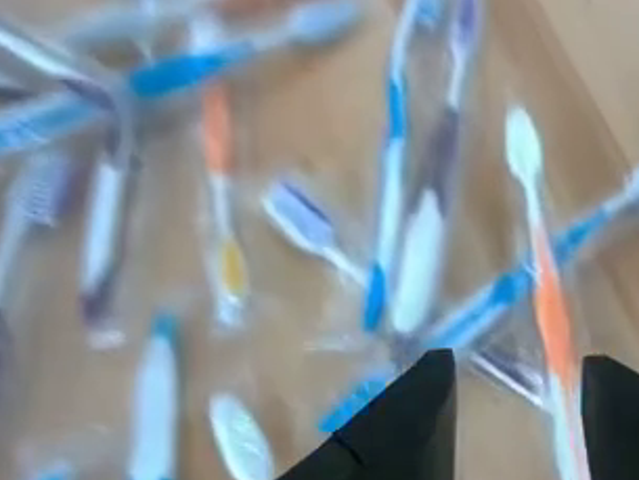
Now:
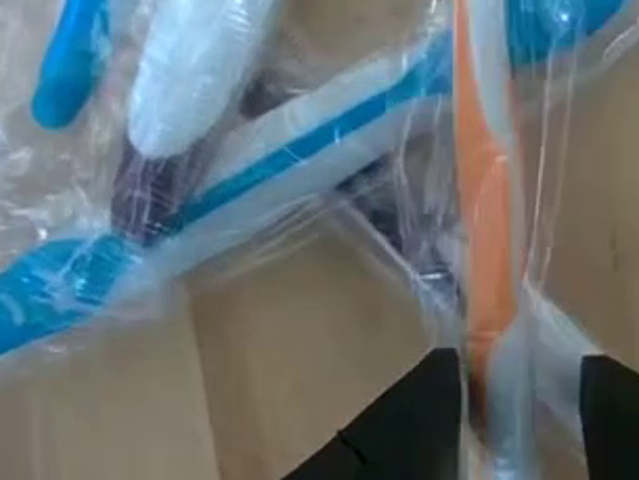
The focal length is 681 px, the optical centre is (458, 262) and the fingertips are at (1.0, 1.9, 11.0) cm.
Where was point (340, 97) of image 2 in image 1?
[474, 305]
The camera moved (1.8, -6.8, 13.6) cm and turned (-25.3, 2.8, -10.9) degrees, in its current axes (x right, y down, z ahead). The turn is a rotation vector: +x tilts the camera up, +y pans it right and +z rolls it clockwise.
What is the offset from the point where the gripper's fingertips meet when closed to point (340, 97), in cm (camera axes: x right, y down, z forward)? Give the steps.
Match in image 1: (474, 305)
Lens distortion: small
Corrected for the turn = (474, 305) rotated by (25.3, -2.8, 10.9) degrees = (462, -8)
Disparity in x = 462 - 340 = 122 px
Pixels from centre = 462 - 458 = 4 px
Depth = (focal length * move right - pixels from centre * move ahead) / disparity = (681 * 1.8 - 4 * 13.6) / 122 = (1225.8 - 54.4) / 122 = 1171.4 / 122 = 9.6 cm
Right of the camera = (x - centre x) * depth / focal length = (340 - 458) * 9.6 / 681 = -1.7 cm
Down from the camera = (y - centre y) * depth / focal length = (97 - 262) * 9.6 / 681 = -2.3 cm
From the fingertips = (right, down, depth) - fingertips = (-1.7, -2.3, 9.6) - (1.0, 1.9, 11.0) = (-2.7, -4.2, -1.4) cm
Is that point where the fingertips would close? no
